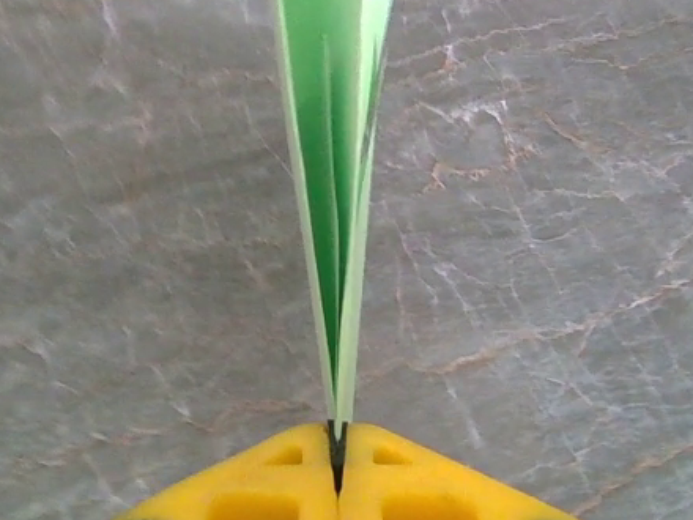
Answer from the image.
I need to know if the surface at (159, 90) is closer than 92 millimetres to the camera. True or false?
False
I need to know if the surface at (147, 263) is closer than 100 millimetres to the camera. True or false?
False
I need to know if the surface at (235, 279) is closer than 270 millimetres to the camera. True or false?
True
I need to know if the surface at (566, 172) is closer than 100 millimetres to the camera. True or false?
False
I need to know if the surface at (292, 336) is closer than 80 millimetres to the camera. True or false?
False
I need to know if the surface at (270, 382) is closer than 150 millimetres to the camera. True or false?
False
